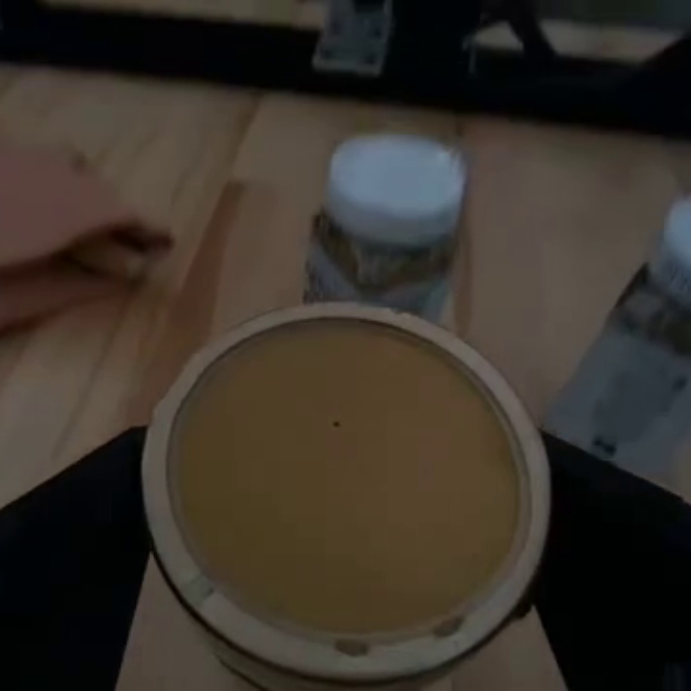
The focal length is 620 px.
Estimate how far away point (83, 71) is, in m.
0.477
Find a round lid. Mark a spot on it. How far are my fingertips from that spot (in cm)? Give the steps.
Where the fingertips would meet: at (326, 459), depth ≈ 11.0 cm
Round lid: at (344, 471), depth ≈ 9.3 cm
Forward = object depth − fingertip depth = 9.3 − 11.0 = -1.7 cm
Right of the fingertips ≈ 0.1 cm
Down from the fingertips ≈ -0.1 cm
Total distance = √(forward² + right² + down²) = √((-1.7)² + 0.1² + (-0.1)²) = 1.7 cm
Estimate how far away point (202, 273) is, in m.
0.327
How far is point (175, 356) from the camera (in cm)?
28.9
